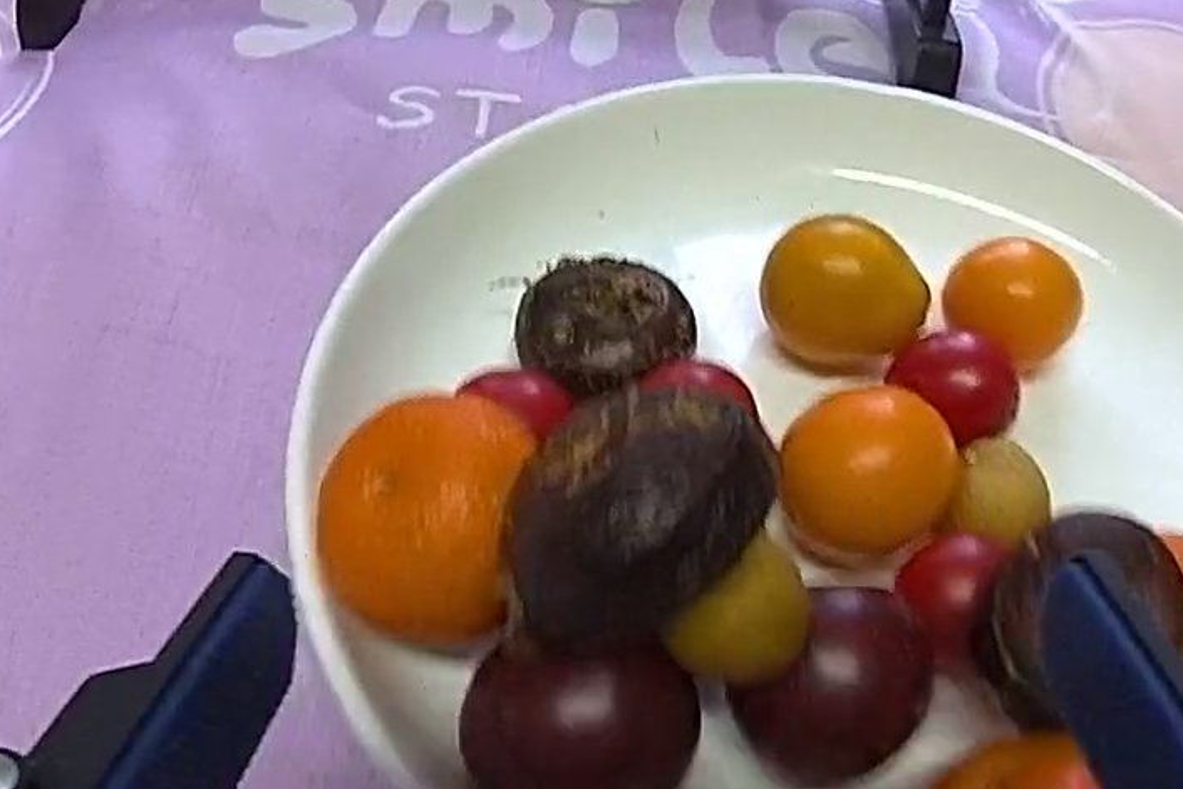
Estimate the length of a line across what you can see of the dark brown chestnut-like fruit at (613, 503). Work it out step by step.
Actual size ≈ 3.4 cm
Edges: (545, 437), (706, 594)
Apparent size = √((706 − 545)² + (594 − 437)²) = 225 px
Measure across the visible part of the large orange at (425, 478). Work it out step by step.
Actual size ≈ 4.4 cm
Edges: (392, 638), (444, 392)
Apparent size = √((444 − 392)² + (638 − 392)²) = 251 px
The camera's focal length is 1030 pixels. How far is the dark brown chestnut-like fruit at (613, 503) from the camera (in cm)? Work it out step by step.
Distance from the camera = focal length × actual size / apparent size = 1030 × 3.4 / 225 = 15.6 cm
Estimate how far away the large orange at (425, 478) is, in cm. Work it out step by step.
Distance from the camera = focal length × actual size / apparent size = 1030 × 4.4 / 251 = 18.1 cm
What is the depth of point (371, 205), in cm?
28.1
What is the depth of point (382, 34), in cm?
33.9
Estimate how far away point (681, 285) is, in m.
0.270
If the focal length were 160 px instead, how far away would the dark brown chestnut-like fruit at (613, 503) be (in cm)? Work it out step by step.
Distance from the camera = focal length × actual size / apparent size = 160 × 3.4 / 225 = 2.4 cm
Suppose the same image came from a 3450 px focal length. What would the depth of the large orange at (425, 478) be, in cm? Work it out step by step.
Distance from the camera = focal length × actual size / apparent size = 3450 × 4.4 / 251 = 60.5 cm
